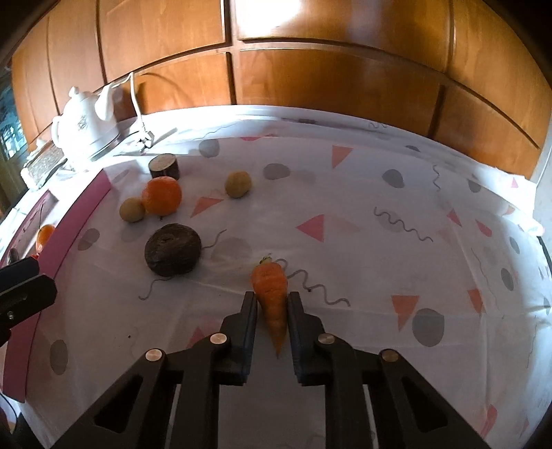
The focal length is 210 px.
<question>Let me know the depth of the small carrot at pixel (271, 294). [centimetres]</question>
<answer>Around 11.4 centimetres.</answer>
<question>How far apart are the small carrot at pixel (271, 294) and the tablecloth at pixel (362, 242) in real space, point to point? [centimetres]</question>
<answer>Around 9.2 centimetres.</answer>
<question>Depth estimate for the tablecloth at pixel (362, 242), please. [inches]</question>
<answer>Around 6.4 inches.</answer>
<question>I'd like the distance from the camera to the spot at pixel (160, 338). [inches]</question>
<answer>Around 4.4 inches.</answer>
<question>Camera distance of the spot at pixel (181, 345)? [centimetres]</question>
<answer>Around 10.9 centimetres.</answer>
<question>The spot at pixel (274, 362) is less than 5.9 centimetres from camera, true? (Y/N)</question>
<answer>N.</answer>
